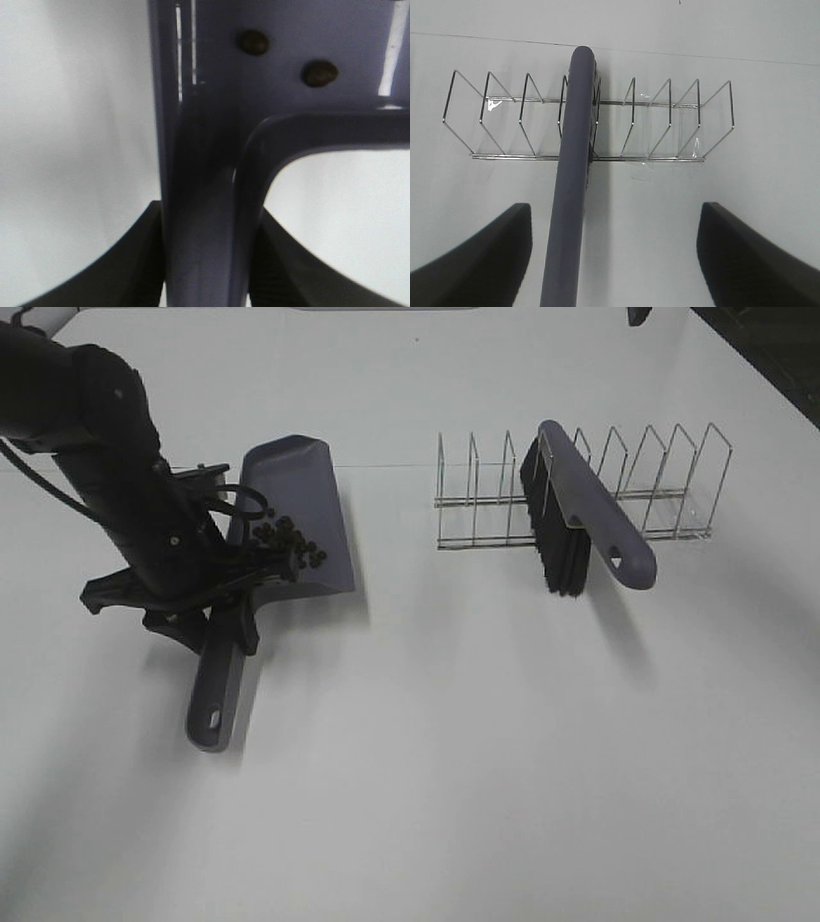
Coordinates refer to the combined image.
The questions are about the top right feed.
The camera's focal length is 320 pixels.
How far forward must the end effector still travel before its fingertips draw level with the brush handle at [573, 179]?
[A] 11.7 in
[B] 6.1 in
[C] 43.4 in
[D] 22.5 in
B
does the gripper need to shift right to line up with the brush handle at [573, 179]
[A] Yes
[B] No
B
